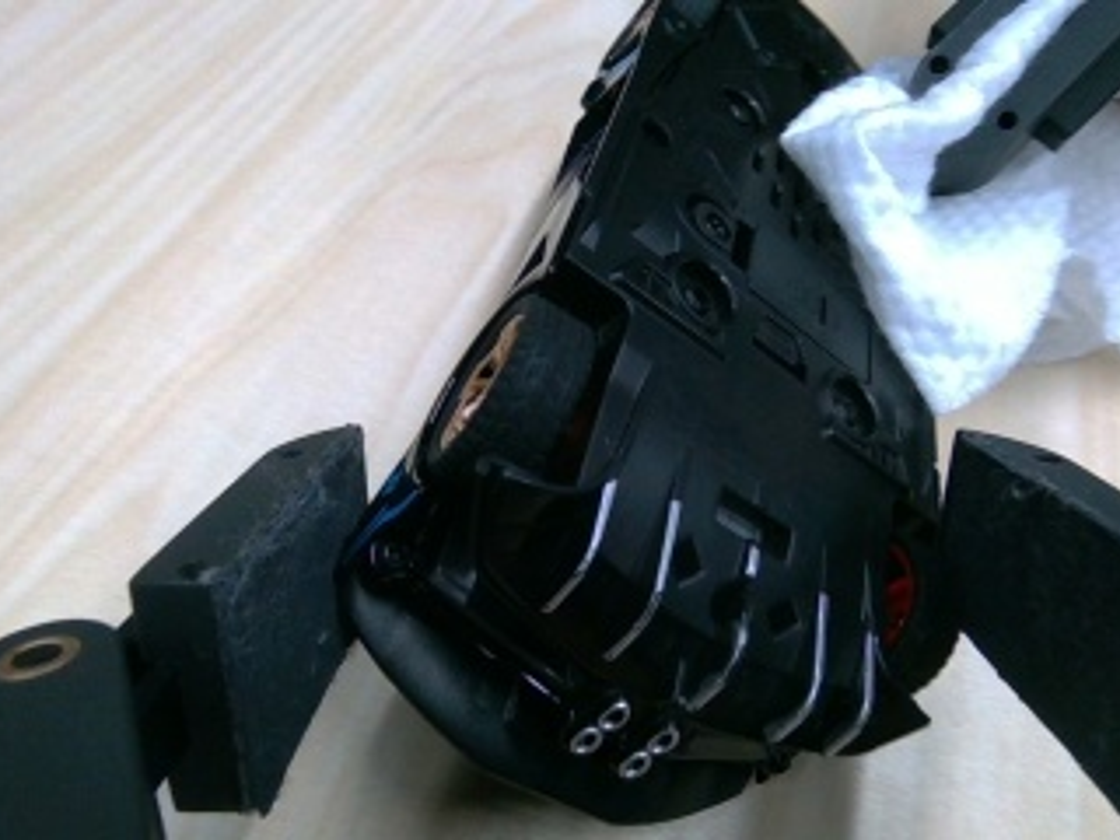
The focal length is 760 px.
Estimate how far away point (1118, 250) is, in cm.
15.2
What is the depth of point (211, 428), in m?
0.132
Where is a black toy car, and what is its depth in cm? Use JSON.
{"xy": [652, 617], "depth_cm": 6.8}
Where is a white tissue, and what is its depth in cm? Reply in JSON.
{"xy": [1016, 271], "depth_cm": 12.0}
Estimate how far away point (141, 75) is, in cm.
18.0
